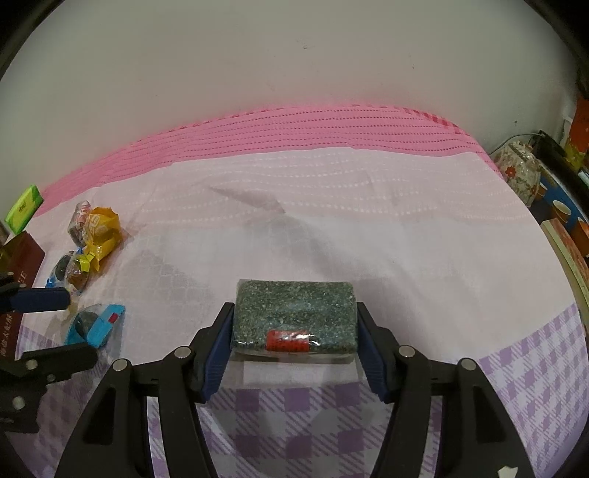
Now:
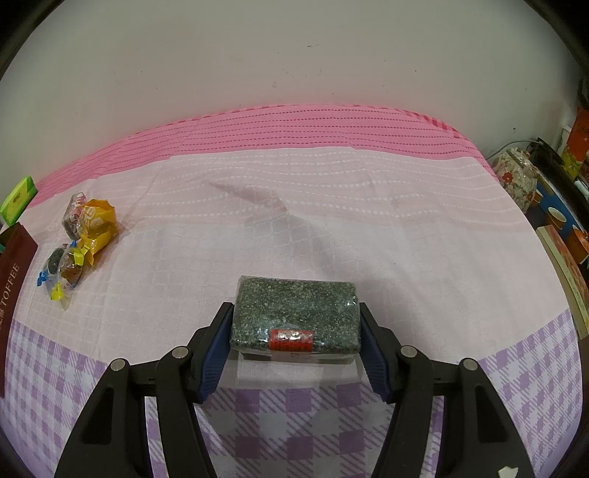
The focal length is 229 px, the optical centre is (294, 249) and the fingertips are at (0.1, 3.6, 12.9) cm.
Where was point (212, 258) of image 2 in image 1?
[213, 261]
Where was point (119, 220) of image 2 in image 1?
[123, 227]
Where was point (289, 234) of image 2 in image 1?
[287, 235]
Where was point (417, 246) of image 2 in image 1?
[416, 244]
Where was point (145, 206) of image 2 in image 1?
[148, 213]
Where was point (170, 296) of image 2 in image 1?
[174, 299]
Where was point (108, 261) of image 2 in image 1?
[113, 267]
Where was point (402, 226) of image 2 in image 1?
[401, 224]
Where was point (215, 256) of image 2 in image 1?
[217, 259]
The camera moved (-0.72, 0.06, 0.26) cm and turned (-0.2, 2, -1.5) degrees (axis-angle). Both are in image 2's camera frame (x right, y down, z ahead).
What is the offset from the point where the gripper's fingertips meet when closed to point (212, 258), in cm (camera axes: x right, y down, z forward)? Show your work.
Match in image 1: (213, 261)
Lens distortion: small
Corrected for the turn = (213, 261) rotated by (0.2, -2, 1.5) degrees = (204, 258)
Disparity in x = 204 - 212 = -8 px, too small to triangulate
Depth: about 16.2 cm
Right of the camera: about -6.1 cm
Down from the camera: about 0.7 cm
From the fingertips = (right, down, depth) - fingertips = (-6.1, 0.7, 16.2) - (0.1, 3.6, 12.9) = (-6.2, -2.9, 3.3) cm
Between the fingers? no
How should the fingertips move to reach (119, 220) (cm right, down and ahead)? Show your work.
Match in image 1: (123, 227)
Lens distortion: too large to triangulate
Depth: about 18.9 cm
Right of the camera: about -18.7 cm
Down from the camera: about -3.1 cm
From the fingertips = (right, down, depth) - fingertips = (-18.7, -3.1, 18.9) - (0.1, 3.6, 12.9) = (-18.8, -6.7, 6.0) cm
Between the fingers? no
